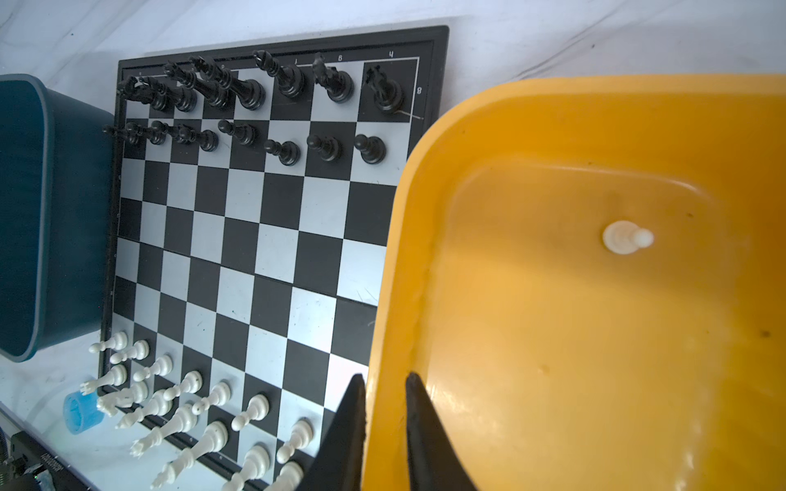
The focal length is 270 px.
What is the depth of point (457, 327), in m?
0.170
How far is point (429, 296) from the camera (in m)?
0.172
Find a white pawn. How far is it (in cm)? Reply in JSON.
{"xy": [258, 410], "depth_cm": 19.7}
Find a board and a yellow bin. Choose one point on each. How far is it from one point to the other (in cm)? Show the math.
Board: pixel (247, 251), depth ≈ 20.9 cm
Yellow bin: pixel (601, 367), depth ≈ 14.4 cm
Difference across the image ≈ 22.5 cm
Depth difference = 20.9 − 14.4 = 6.5 cm
Distance = √(difference across the image² + depth difference²) = √(22.5² + 6.5²) = 23.4 cm
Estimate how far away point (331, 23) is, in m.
0.206
